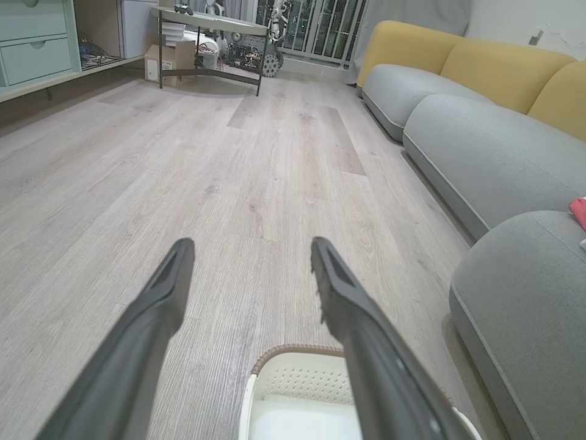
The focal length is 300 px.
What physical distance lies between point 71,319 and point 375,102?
229.2 centimetres

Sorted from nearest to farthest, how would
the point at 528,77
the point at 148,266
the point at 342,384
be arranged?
the point at 342,384, the point at 148,266, the point at 528,77

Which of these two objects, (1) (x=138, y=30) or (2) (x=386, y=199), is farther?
(1) (x=138, y=30)

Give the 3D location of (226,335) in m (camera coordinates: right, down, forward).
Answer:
(-0.139, 0.240, 0.612)

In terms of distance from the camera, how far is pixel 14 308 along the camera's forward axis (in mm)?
538

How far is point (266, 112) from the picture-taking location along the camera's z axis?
194.4 cm

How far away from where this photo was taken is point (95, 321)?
1.847ft

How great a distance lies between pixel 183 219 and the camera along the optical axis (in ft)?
2.88

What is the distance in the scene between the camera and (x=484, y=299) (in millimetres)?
620

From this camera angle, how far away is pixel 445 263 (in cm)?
99.3

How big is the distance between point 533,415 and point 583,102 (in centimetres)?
155.9

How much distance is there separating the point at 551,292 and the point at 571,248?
83 mm

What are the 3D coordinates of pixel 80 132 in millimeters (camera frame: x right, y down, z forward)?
(-933, -387, 1196)

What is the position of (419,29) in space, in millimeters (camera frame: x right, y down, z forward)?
(1079, -1627, 2566)

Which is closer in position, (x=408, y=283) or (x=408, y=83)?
(x=408, y=283)

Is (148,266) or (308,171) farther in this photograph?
(308,171)

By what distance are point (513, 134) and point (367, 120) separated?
128.4cm

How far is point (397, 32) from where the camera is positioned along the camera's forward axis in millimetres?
2551

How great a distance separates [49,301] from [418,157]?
5.201 feet

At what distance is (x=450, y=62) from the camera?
255.8cm

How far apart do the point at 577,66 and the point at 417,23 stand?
2.04 m

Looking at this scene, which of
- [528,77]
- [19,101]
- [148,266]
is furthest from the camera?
[528,77]

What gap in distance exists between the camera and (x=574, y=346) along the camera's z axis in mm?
448
